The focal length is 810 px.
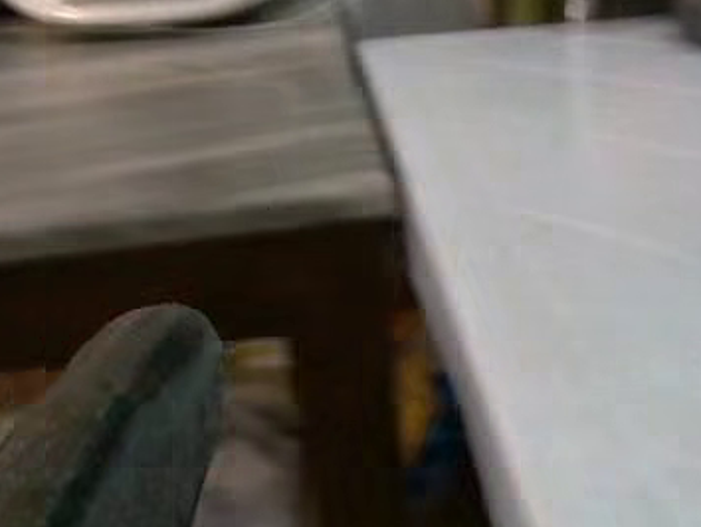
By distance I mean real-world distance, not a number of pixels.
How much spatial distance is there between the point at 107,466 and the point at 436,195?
1.001 ft

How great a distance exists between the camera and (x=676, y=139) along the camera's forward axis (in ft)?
1.321

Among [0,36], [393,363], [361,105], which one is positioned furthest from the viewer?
[0,36]

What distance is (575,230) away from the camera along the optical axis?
31.8cm

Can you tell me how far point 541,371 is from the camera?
0.766ft

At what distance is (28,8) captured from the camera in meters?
0.729

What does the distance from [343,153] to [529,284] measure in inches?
6.82

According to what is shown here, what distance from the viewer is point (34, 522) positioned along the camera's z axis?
0.062 m

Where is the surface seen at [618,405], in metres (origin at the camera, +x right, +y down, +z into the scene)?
(0.075, 0.039, 0.215)

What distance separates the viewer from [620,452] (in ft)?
0.650

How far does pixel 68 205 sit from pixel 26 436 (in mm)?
344

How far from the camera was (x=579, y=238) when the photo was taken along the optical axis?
0.311m

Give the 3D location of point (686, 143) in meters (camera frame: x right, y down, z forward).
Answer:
(0.171, -0.061, 0.395)

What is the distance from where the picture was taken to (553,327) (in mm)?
255

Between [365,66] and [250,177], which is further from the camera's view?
[365,66]

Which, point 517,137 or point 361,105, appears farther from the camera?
point 361,105

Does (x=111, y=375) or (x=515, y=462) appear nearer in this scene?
(x=111, y=375)

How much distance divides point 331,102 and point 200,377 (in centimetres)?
43.2

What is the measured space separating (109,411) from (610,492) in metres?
0.145

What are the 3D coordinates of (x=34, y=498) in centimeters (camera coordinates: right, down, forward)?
(-2.5, 1.8, 6.5)

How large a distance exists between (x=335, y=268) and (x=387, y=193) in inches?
1.90

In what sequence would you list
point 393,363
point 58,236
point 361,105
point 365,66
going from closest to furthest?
1. point 58,236
2. point 393,363
3. point 361,105
4. point 365,66

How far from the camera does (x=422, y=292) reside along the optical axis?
13.11 inches
